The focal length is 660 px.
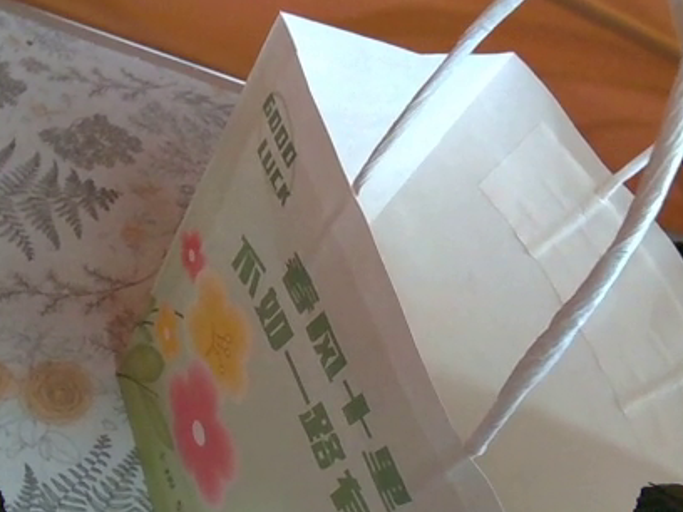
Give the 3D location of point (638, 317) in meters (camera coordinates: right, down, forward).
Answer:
(0.116, 0.024, 0.259)

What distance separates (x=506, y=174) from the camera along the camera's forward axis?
0.287 metres

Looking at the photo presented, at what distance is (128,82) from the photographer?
54.0 centimetres

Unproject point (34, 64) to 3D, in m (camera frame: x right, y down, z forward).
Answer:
(-0.239, -0.149, 0.502)

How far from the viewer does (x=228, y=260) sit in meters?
0.252

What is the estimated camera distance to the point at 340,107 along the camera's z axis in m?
0.238

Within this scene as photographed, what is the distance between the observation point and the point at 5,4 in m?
0.531

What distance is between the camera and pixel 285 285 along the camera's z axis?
216mm

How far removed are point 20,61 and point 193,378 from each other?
342 mm

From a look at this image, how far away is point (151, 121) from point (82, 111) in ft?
0.177

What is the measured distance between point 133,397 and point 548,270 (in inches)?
9.45

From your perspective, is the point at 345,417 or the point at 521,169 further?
the point at 521,169

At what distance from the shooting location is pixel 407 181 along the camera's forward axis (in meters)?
0.295

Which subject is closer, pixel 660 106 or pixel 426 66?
pixel 426 66

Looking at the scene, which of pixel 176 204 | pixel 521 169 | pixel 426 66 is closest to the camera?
pixel 426 66

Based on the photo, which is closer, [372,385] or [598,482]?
[372,385]

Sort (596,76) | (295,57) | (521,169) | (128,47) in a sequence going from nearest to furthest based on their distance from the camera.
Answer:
(295,57), (521,169), (128,47), (596,76)

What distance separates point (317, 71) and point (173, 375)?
0.170 m

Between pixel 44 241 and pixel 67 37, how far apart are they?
0.209 m

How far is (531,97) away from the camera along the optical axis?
276mm

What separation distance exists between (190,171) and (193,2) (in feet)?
0.552

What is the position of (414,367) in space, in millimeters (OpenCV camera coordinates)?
(18, 28, 163)

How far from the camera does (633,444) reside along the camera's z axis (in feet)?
0.825
